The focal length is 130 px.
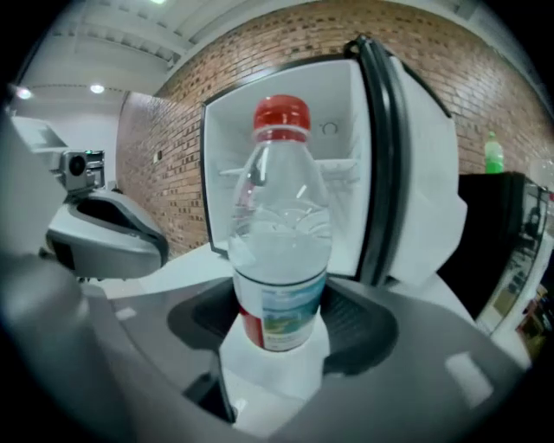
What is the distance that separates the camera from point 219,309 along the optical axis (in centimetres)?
6.2

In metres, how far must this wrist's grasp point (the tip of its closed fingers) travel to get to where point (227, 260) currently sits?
0.33

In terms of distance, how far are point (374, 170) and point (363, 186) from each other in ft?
0.11

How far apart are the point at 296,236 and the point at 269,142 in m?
0.05

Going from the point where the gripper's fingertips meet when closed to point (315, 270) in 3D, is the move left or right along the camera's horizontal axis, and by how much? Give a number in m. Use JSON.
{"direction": "right", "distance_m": 0.025}

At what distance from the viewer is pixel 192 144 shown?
33.25 inches

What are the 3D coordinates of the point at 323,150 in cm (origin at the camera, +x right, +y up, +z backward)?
(14.2, 21.3, -37.7)

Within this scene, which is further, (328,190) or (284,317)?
(328,190)

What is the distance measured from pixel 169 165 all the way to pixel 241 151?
117.1 cm

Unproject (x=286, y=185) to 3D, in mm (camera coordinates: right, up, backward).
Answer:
(3, 14, -56)

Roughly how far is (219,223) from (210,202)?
7.1cm

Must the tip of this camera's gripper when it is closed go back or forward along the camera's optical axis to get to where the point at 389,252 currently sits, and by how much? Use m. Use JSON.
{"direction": "forward", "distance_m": 0.048}

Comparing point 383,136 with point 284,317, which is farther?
point 383,136

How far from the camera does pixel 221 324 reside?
0.06m

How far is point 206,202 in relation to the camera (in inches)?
13.50

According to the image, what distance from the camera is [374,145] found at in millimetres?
162

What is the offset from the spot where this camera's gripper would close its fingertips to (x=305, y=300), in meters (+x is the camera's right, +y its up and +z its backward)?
(0.022, 0.009, 0.045)

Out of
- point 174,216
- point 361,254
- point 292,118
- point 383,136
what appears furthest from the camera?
point 174,216

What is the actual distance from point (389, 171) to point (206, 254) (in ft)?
1.71

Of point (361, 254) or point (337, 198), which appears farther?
point (337, 198)

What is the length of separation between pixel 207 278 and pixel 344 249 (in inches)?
14.17

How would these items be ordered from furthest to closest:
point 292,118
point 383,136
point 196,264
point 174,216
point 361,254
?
point 174,216, point 196,264, point 361,254, point 383,136, point 292,118

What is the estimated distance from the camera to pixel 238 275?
0.06 meters

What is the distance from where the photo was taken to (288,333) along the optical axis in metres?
0.06

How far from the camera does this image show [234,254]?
0.06m

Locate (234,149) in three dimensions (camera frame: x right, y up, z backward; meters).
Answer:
(-0.147, 0.226, -0.394)

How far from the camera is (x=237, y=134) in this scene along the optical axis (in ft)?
1.30
